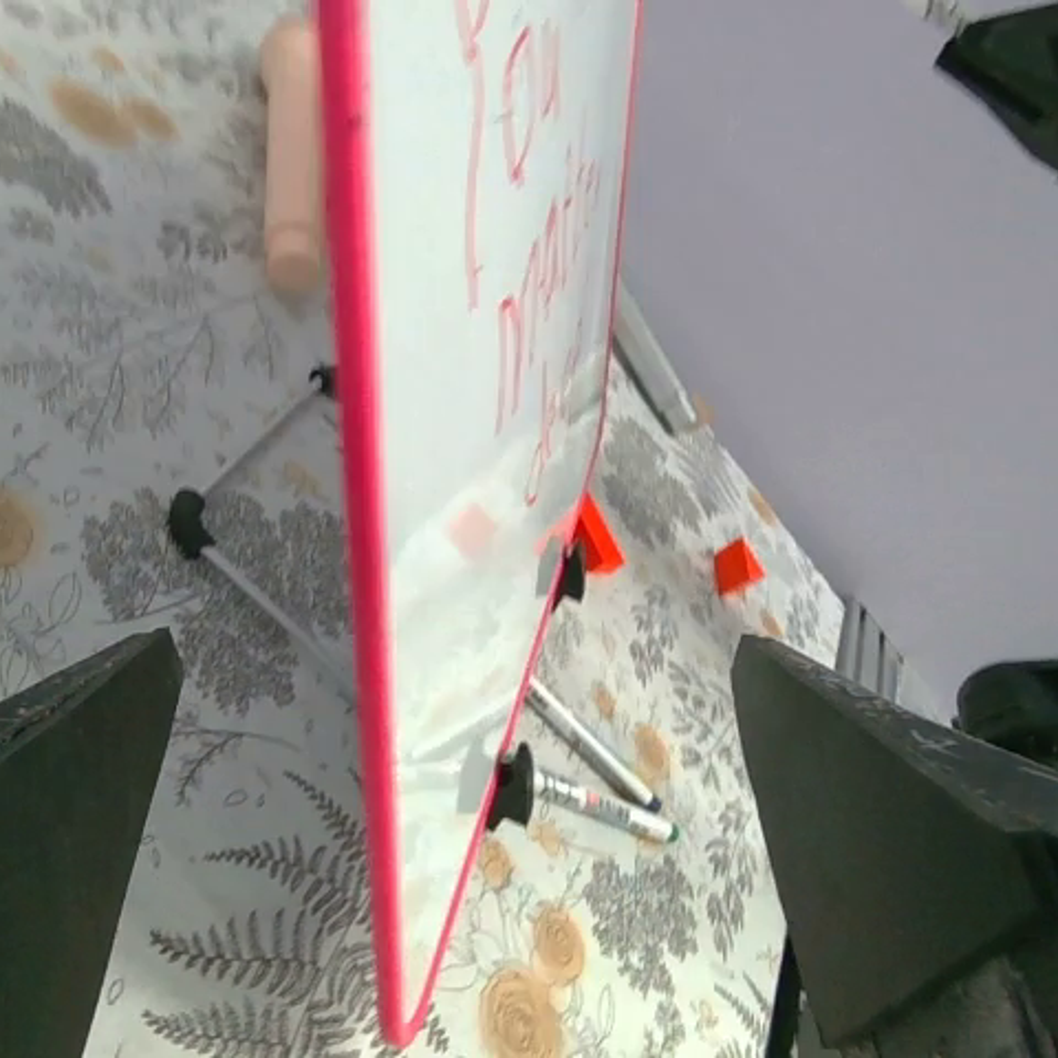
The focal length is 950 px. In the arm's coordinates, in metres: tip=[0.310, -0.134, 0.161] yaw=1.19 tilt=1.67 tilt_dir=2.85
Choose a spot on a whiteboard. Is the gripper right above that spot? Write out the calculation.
Whiteboard: pixel (474, 93)
Going straight down, the gripper lands at: (39, 966)
Offset right in the image ≈ -0.032 m (as if seen from straight overhead; perspective puts the point's pixel right of the landing spot)
Offset up in the image ≈ 0.101 m
Image right, in the arm's axes = (cos(yaw), sin(yaw)) = (cos(1.19), sin(1.19)) = (0.372, 0.928)
Image up, in the arm's axes = (-sin(yaw), cos(yaw)) = (-0.928, 0.372)
Move = offset right × image right + offset up × image up = -0.032 × (0.372, 0.928) + 0.101 × (-0.928, 0.372) = (-0.106, 0.008) m
Target = tip + move = (0.310, -0.134) + (-0.106, 0.008) = (0.204, -0.126) m
Distance to move = √((-0.106)² + 0.008²) = 0.106 m
Lined up (within 0.02 m)? 0.106 ≥ 0.02, so no
